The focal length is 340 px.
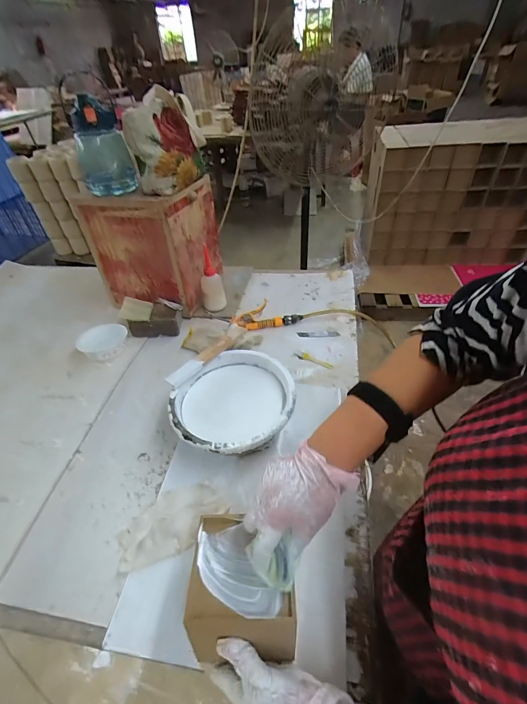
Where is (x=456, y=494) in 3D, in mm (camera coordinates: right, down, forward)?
(136, 100, 237)

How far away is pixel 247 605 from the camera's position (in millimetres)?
344

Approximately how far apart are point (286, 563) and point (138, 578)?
0.256m

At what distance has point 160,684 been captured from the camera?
392 millimetres

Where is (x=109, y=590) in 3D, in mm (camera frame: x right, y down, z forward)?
(-215, 333, 471)

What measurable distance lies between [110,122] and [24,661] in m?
0.989

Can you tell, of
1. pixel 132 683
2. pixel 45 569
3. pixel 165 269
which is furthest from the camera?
pixel 165 269

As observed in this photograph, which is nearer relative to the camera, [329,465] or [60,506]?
[329,465]

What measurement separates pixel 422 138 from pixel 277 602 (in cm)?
235.1

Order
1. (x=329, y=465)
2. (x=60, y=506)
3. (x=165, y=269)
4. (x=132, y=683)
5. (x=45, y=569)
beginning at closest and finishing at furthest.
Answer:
(x=329, y=465) → (x=132, y=683) → (x=45, y=569) → (x=60, y=506) → (x=165, y=269)

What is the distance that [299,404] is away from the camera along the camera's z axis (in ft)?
2.174

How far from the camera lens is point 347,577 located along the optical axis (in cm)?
45.9

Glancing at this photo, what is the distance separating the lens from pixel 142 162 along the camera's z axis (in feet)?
2.326

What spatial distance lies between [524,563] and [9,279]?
1.434m

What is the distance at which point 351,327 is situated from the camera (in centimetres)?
83.1

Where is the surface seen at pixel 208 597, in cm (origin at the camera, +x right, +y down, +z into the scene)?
(-5.8, 25.5, 35.0)

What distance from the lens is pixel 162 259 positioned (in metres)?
0.828

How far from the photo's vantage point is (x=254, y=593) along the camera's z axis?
354 mm

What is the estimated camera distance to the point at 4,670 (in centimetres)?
40.8

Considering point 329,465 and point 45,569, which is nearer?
point 329,465

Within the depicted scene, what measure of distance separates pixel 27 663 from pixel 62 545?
133mm

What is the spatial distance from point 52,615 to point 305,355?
1.986 feet

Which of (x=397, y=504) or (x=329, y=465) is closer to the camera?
(x=329, y=465)
